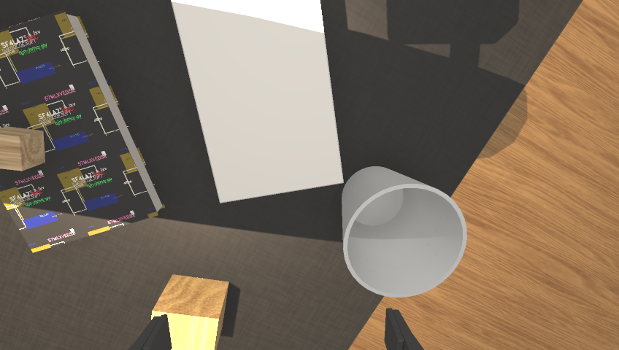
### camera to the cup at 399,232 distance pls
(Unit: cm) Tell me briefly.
From the viewpoint of this photo, the cup at 399,232 is 32.3cm away.

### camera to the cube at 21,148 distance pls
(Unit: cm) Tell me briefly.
From the viewpoint of this photo, the cube at 21,148 is 26.5cm away.

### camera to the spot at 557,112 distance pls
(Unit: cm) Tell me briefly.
From the viewpoint of this photo, the spot at 557,112 is 114.1cm away.

